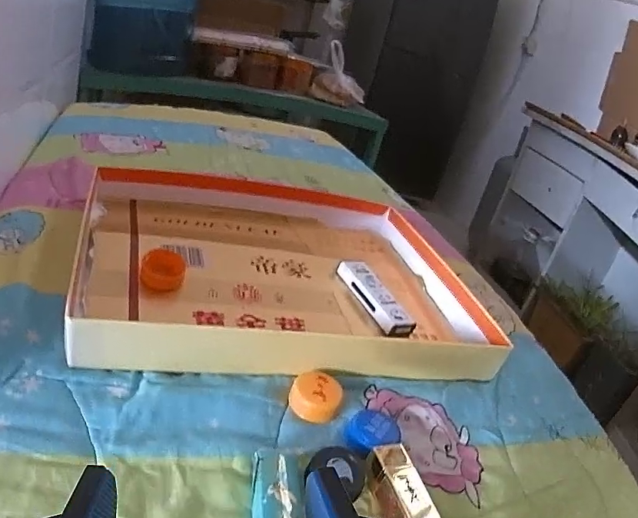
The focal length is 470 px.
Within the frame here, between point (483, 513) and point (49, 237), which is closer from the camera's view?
point (483, 513)

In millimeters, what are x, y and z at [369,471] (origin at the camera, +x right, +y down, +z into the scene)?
(28, 103, 219)

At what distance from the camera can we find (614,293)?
153.6cm

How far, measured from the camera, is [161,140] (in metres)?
0.617

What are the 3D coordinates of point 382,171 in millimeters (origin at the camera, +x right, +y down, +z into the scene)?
(338, -461, 2441)

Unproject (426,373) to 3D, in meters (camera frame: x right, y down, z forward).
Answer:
(0.074, 0.073, 0.309)

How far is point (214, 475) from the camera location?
0.640 feet

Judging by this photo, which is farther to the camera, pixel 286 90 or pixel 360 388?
pixel 286 90

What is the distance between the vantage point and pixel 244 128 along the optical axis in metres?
0.791

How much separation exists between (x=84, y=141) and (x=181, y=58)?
0.665 metres

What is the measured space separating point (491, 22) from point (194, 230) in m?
2.371

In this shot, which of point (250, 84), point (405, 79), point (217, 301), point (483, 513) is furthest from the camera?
point (405, 79)

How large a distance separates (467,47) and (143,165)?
2.193 meters

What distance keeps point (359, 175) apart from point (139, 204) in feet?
1.295

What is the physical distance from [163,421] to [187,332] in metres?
0.047

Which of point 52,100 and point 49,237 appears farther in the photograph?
point 52,100

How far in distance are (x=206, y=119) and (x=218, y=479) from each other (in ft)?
2.311

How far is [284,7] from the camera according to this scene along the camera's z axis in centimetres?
122.7

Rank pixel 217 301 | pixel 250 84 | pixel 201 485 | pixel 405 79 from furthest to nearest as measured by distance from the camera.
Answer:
pixel 405 79 > pixel 250 84 > pixel 217 301 > pixel 201 485

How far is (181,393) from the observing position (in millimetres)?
230

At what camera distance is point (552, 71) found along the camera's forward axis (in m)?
2.027

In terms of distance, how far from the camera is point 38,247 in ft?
1.000

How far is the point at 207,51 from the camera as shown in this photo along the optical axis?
114.1cm
